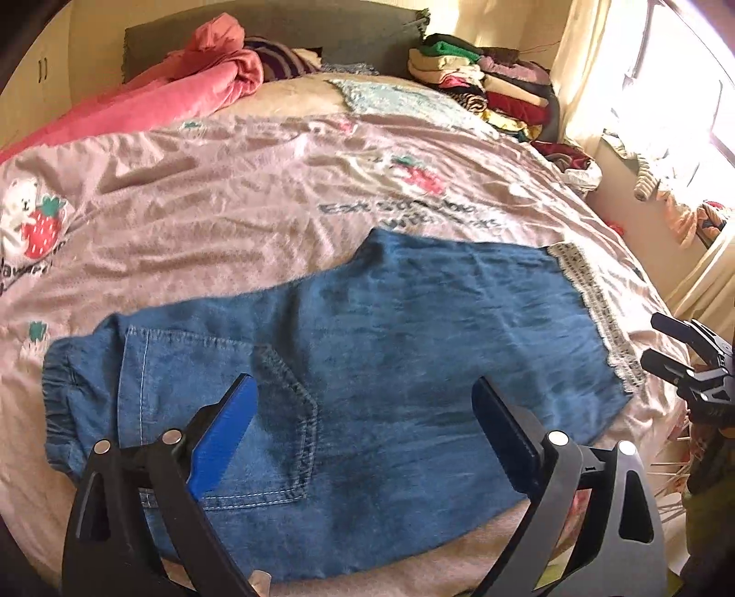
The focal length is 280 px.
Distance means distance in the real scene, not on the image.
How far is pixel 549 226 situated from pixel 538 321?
0.23 meters

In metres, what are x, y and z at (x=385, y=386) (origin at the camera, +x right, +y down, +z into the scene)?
(0.013, 0.051, 0.166)

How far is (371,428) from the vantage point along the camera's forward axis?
14.9cm

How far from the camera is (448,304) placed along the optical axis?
0.698 ft

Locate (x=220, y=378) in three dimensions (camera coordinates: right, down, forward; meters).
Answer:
(-0.083, 0.044, 0.143)

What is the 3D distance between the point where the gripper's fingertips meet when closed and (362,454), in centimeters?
4.9

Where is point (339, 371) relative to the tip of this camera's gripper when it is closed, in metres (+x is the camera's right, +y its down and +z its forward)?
(-0.015, 0.007, 0.037)

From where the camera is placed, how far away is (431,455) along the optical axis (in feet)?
0.47

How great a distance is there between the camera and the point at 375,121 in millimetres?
544

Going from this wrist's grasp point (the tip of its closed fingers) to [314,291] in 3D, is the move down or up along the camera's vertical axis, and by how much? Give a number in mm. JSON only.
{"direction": "up", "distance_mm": 43}

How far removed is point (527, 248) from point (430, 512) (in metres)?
0.28

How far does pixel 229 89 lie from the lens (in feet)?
1.97

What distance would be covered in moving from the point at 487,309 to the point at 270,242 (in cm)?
19.4

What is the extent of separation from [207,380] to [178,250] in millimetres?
149

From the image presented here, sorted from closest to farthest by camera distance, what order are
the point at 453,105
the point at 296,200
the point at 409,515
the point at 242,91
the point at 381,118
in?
the point at 409,515, the point at 296,200, the point at 381,118, the point at 242,91, the point at 453,105

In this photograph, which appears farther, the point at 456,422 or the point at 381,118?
the point at 381,118

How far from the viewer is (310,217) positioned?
263mm

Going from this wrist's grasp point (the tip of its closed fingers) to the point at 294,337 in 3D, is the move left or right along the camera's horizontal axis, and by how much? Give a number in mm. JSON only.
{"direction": "left", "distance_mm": 44}

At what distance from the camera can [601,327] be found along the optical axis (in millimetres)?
230

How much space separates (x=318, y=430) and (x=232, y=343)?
0.08 metres

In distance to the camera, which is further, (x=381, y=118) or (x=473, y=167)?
(x=381, y=118)

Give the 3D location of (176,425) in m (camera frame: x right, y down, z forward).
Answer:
(-0.093, 0.061, 0.107)

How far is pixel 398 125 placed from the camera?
53.6 centimetres

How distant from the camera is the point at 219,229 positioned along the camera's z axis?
0.781 feet

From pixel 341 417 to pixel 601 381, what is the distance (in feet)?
0.80

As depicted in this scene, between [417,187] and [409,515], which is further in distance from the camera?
[417,187]

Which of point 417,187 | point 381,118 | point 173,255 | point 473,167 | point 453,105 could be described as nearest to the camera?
point 173,255
